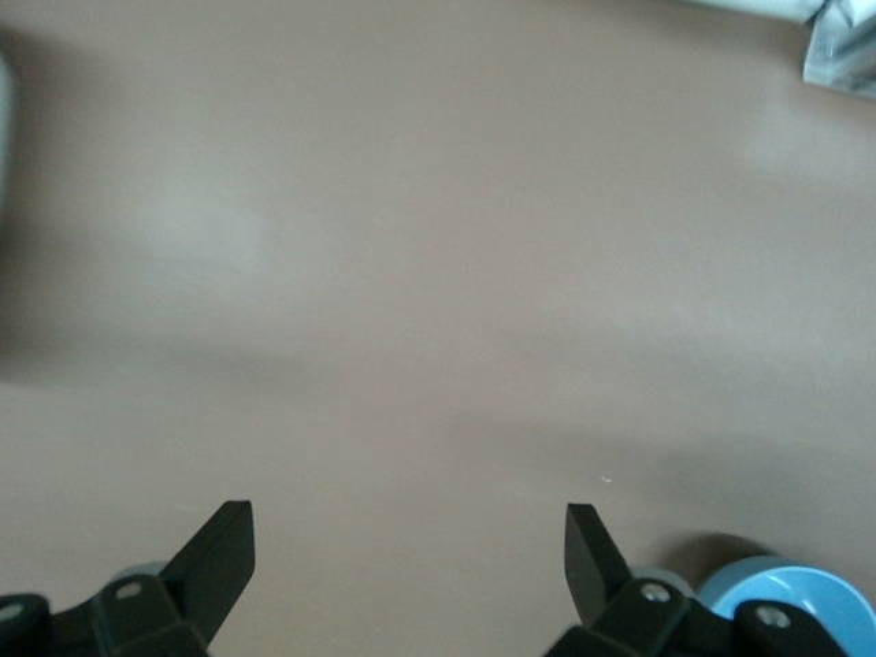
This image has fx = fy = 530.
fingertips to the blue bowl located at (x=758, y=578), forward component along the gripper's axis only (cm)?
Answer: That'd be 22.0 cm.
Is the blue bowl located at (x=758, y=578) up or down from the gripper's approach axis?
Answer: Move the gripper down.
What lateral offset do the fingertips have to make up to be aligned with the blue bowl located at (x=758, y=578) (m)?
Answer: I'd say 0.248 m right.
